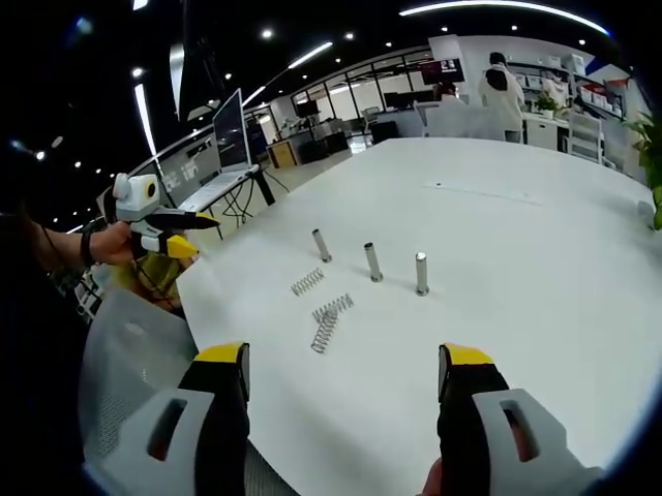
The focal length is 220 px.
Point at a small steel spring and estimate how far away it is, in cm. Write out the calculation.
Location: (316, 276)
Edge pixels: (293, 292), (322, 272)
Apparent size = √((322 − 293)² + (292 − 272)²) = 35 px
Physical size ≈ 5.6 cm
Distance from the camera = focal length × physical size / apparent size = 220 × 5.6 / 35 = 35.2 cm
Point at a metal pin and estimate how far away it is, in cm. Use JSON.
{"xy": [375, 274], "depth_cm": 29.0}
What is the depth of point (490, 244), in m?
0.280
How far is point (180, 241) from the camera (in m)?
0.246
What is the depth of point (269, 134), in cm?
513.6
